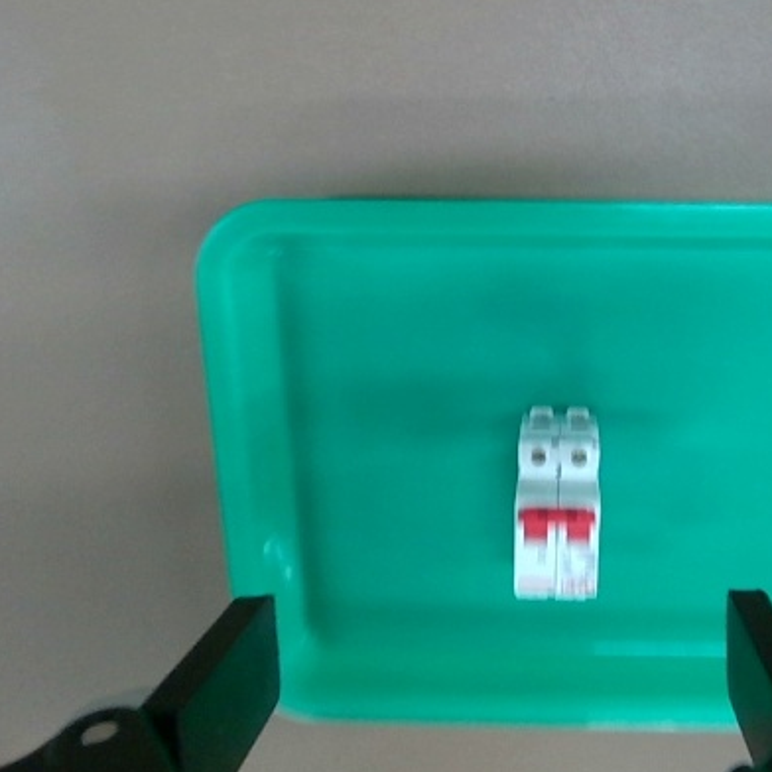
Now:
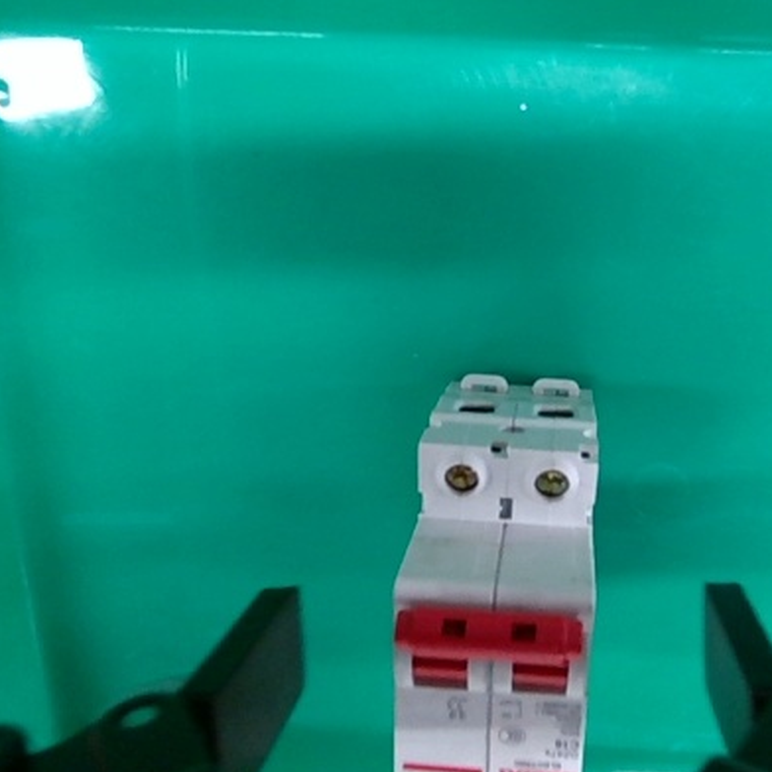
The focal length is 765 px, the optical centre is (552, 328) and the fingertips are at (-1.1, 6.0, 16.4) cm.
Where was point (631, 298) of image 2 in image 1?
[613, 367]
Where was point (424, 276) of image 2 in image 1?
[510, 357]
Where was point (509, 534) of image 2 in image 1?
[561, 481]
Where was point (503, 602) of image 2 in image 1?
[561, 508]
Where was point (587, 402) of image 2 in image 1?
[593, 421]
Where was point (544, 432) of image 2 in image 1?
[574, 436]
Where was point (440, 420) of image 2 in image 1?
[526, 429]
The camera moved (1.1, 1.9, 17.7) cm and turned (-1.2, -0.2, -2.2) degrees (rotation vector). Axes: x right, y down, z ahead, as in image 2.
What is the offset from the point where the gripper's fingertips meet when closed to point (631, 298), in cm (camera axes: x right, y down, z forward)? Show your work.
In image 1: (613, 367)
Lens distortion: small
With the camera's turn undone = (613, 367) rotated by (1.2, 0.2, 2.2) degrees = (614, 353)
Parallax in y = 353 − 298 = 55 px
Pixels from centre = 353 − 328 = 25 px
Depth = (focal length × move down − pixels from centre × move ahead) ÷ parallax = (765 × 1.9 − 25 × 17.7) ÷ 55 = (1453.5 − 442.5) ÷ 55 = 1011 ÷ 55 = 18.4 cm
Right of the camera = (x − centre x) × depth ÷ focal length = (631 − 552) × 18.4 ÷ 765 = 1.9 cm
Down from the camera = (y − centre y) × depth ÷ focal length = (298 − 328) × 18.4 ÷ 765 = -0.7 cm
From the fingertips = (right, down, depth) − fingertips = (1.9, -0.7, 18.4) − (-1.1, 6.0, 16.4) = (3.0, -6.7, 2.0) cm
Between the fingers? no
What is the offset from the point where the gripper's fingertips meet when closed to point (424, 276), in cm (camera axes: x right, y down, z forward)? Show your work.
In image 1: (510, 357)
Lens distortion: small
With the camera's turn undone = (510, 357) rotated by (1.2, 0.2, 2.2) degrees = (512, 339)
Parallax in x = 512 − 424 = 88 px
Pixels from centre = 512 − 552 = -40 px
Depth = (focal length × move right − pixels from centre × move ahead) ÷ parallax = (765 × 1.1 − (-40) × 17.7) ÷ 88 = (841.5 − (-708)) ÷ 88 = 1549.5 ÷ 88 = 17.6 cm
Right of the camera = (x − centre x) × depth ÷ focal length = (424 − 552) × 17.6 ÷ 765 = -2.9 cm
Down from the camera = (y − centre y) × depth ÷ focal length = (276 − 328) × 17.6 ÷ 765 = -1.2 cm
From the fingertips = (right, down, depth) − fingertips = (-2.9, -1.2, 17.6) − (-1.1, 6.0, 16.4) = (-1.8, -7.2, 1.2) cm
Between the fingers? no
